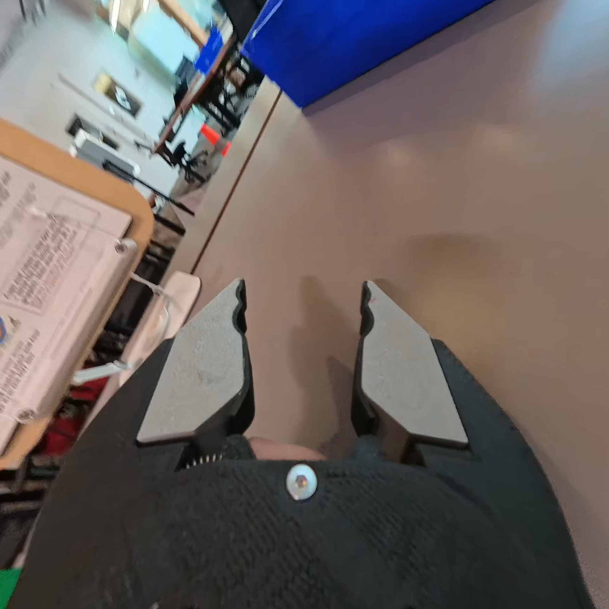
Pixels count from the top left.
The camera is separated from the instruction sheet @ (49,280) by 11 inches.
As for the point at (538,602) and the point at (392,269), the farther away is the point at (392,269).
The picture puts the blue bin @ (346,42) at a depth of 11 inches.
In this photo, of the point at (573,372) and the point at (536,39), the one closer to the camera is the point at (573,372).
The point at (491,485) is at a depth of 2 inches.
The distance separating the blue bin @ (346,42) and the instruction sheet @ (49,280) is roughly 16 inches.
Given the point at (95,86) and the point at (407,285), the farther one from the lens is the point at (95,86).
